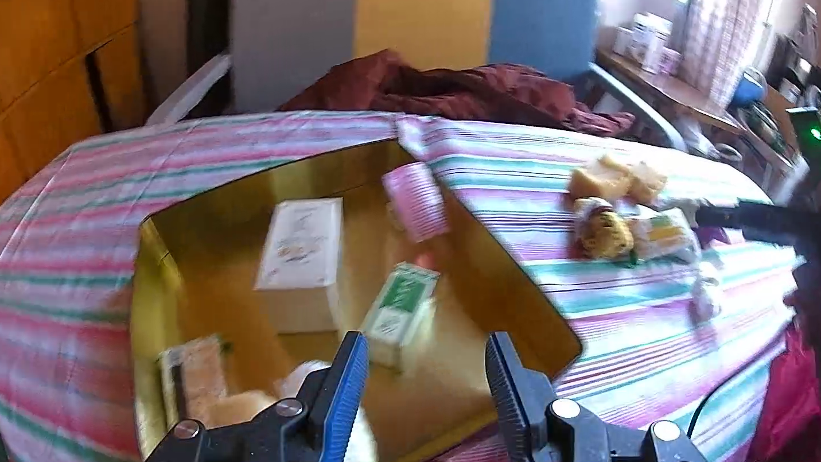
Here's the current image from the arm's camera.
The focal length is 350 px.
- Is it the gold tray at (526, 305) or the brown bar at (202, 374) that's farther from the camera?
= gold tray
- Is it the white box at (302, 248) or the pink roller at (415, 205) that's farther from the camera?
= pink roller
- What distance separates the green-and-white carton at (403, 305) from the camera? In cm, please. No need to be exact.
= 23
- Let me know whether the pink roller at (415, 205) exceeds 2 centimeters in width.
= Yes
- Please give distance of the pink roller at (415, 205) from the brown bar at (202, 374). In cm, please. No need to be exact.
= 21
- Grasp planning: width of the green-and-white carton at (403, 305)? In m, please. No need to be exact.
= 0.03
